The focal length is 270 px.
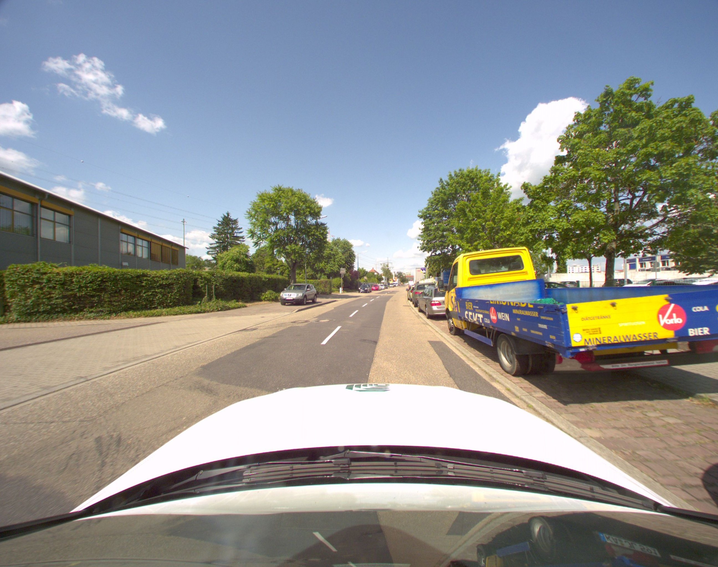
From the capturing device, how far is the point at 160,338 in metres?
8.19

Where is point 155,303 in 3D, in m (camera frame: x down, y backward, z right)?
(1.13, -13.92, -10.80)

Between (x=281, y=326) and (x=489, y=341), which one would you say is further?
(x=281, y=326)

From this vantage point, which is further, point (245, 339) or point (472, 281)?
point (245, 339)

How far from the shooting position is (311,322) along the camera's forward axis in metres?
11.2

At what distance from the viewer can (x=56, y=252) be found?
17285 mm

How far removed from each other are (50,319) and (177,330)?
23.7 ft

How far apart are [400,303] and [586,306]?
18.8 meters

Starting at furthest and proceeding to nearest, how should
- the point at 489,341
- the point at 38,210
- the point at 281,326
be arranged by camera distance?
the point at 38,210 > the point at 281,326 > the point at 489,341

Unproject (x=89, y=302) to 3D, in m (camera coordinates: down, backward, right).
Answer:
(0.94, -12.45, -12.73)

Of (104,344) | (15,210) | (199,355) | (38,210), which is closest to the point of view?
(199,355)

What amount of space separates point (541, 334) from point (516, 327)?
1.87ft

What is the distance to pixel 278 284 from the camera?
26603 mm

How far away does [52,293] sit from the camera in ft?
38.9

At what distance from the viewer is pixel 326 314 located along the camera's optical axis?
562 inches

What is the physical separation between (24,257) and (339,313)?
1802cm

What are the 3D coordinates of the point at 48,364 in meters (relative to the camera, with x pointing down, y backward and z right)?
(1.68, -5.50, -6.46)

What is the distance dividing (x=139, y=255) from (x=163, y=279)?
1850 centimetres

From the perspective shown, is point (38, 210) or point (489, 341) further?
point (38, 210)

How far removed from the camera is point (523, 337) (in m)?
3.74

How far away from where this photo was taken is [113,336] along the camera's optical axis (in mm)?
8477

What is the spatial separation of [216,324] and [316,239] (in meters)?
17.9

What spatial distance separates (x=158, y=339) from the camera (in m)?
7.99
